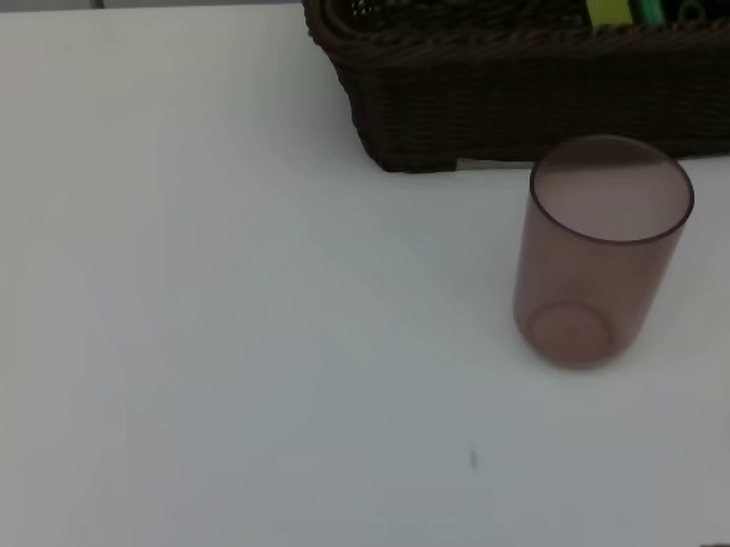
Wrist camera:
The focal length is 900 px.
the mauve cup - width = 6.4 centimetres
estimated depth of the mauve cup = 41.4 centimetres
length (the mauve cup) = 10.9 centimetres
